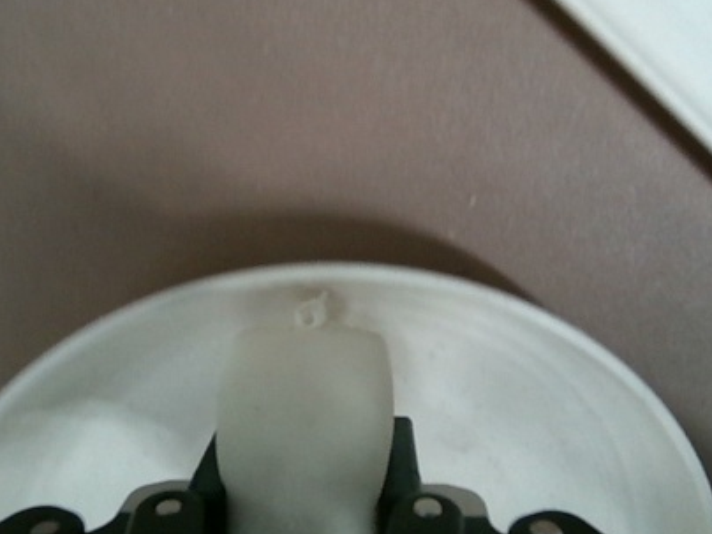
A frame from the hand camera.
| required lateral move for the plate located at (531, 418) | Right |
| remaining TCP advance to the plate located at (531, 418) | 0.014 meters |
